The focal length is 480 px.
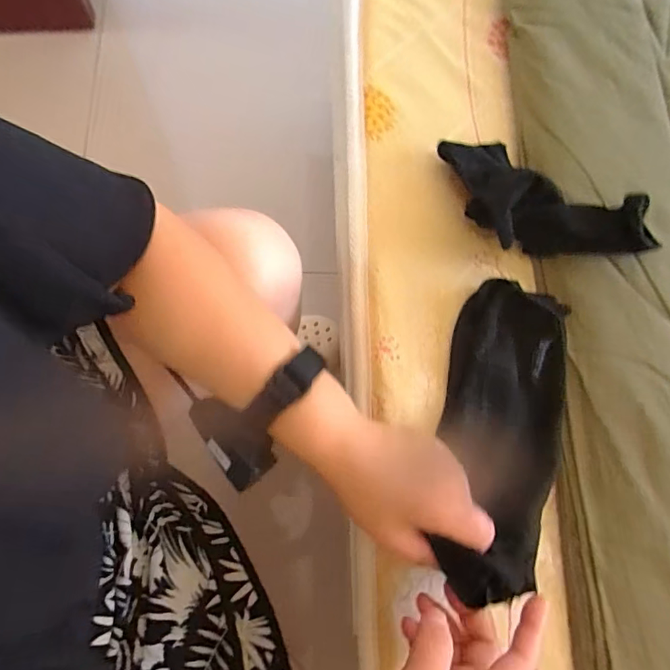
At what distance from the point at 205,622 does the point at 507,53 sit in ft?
2.12

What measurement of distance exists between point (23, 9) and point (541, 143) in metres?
1.05

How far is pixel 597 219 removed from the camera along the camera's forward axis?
427 millimetres

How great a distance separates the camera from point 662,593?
0.38 meters

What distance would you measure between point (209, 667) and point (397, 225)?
0.43 meters

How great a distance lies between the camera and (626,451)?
1.332 feet

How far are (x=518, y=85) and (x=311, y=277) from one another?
0.50m

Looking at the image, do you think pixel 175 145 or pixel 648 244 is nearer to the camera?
pixel 648 244

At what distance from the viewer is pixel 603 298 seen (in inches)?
16.97

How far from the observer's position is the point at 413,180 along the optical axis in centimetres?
48.4

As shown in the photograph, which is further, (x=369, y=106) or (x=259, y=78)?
(x=259, y=78)

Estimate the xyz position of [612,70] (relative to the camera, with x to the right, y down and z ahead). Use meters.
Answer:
(0.294, -0.280, 0.511)

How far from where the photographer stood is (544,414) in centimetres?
41.0

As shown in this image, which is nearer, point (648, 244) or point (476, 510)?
point (476, 510)

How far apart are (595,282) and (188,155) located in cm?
101.2

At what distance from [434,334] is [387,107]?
0.813 ft

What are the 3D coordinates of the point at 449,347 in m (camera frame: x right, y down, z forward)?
(0.102, 0.011, 0.433)

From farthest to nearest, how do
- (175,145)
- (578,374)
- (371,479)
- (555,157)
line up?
1. (175,145)
2. (555,157)
3. (578,374)
4. (371,479)

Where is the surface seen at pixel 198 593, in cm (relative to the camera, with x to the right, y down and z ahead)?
(-12.0, 22.9, 42.8)

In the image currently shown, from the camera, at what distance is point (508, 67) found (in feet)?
1.72

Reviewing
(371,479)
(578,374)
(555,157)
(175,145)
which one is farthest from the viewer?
(175,145)

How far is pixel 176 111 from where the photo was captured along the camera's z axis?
1140mm

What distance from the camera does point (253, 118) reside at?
116.2 centimetres
